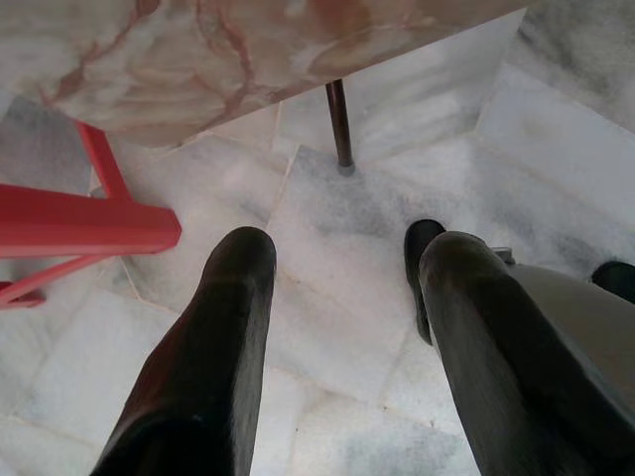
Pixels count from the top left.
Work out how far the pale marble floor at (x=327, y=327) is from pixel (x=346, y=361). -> around 6.3 cm
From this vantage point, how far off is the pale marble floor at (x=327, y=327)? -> around 65.8 cm
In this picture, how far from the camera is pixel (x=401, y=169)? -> around 63.8 cm
